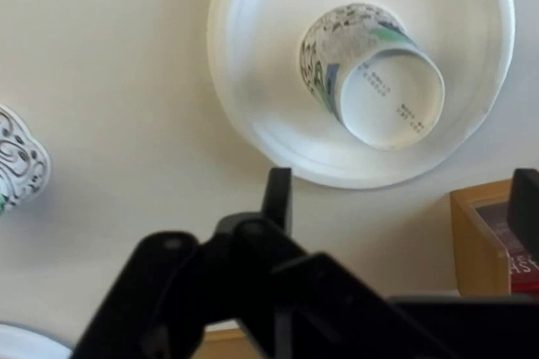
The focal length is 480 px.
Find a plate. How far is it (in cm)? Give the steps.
Position in the image: (257, 27)
Edges: (207, 46), (513, 46)
Apparent size = 513 − 207 = 306 px
Physical size ≈ 22.5 cm
Distance from the camera = focal length × physical size / apparent size = 480 × 22.5 / 306 = 35.3 cm
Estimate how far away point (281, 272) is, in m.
0.094
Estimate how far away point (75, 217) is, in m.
0.397
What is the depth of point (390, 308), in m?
0.084
